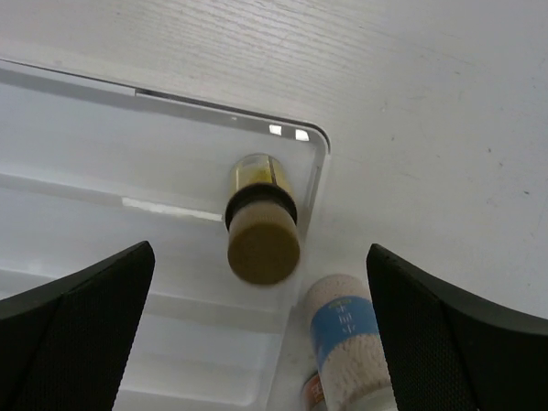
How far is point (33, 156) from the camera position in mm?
266

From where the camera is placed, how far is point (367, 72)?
0.890 feet

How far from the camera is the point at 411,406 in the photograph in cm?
10.0

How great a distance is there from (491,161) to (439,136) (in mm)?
51

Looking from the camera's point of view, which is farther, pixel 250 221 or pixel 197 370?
pixel 197 370

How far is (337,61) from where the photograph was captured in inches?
10.57

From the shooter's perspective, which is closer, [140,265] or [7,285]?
[140,265]

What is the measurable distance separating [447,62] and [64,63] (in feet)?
0.93

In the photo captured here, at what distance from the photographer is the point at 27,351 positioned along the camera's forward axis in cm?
7.5

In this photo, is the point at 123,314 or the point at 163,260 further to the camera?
the point at 163,260

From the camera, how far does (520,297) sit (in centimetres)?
32.3

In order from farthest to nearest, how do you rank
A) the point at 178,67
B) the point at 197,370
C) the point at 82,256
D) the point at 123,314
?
the point at 197,370 → the point at 82,256 → the point at 178,67 → the point at 123,314

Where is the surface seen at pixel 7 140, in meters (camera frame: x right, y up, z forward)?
(-0.196, 0.048, 0.262)

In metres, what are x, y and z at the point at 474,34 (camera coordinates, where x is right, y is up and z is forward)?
(0.150, 0.129, 0.269)

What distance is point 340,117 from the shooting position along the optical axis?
27.8 cm

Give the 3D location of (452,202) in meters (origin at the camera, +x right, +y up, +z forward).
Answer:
(0.149, 0.002, 0.299)

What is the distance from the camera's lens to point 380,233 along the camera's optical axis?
30.3 cm

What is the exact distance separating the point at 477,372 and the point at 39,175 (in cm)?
30.2

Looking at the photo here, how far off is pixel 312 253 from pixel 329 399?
12.3cm

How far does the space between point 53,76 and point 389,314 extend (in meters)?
0.26

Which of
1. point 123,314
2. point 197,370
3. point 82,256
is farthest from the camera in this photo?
point 197,370

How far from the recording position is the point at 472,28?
0.878 feet

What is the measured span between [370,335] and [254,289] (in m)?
0.11
